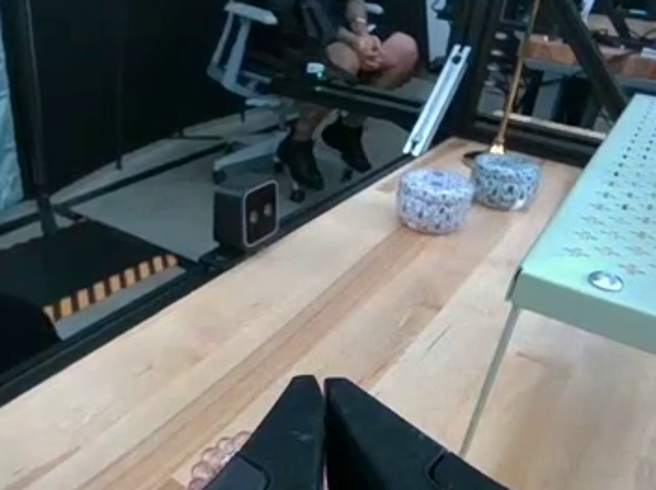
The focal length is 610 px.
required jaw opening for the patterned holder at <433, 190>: 0.058 m
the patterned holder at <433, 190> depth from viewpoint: 0.490 m
